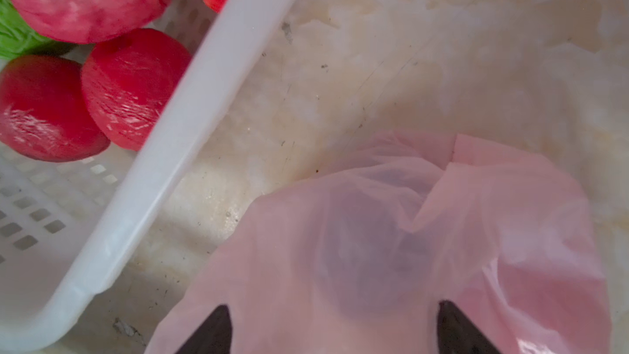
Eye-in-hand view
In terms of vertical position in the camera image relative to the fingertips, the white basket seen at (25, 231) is further up.
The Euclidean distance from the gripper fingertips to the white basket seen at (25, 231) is 165 mm.
